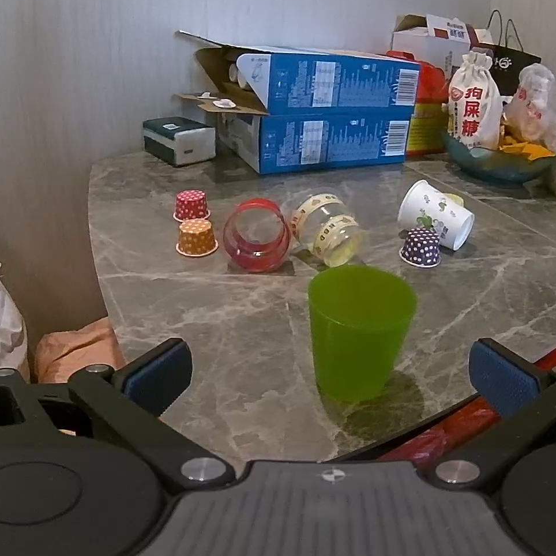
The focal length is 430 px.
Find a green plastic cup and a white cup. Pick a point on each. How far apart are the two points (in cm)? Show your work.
Green plastic cup: pixel (363, 309), depth: about 30.3 cm
White cup: pixel (427, 207), depth: about 50.4 cm
Offset in the image plane: about 12.8 cm
Depth offset = 50.4 - 30.3 = 20.1 cm
Straight-line distance = sqrt(offset in the image plane^2 + depth offset^2) = sqrt(12.8^2 + 20.1^2) = 23.8 cm
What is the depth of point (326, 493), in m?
0.05
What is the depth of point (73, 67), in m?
0.65
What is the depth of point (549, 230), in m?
0.60
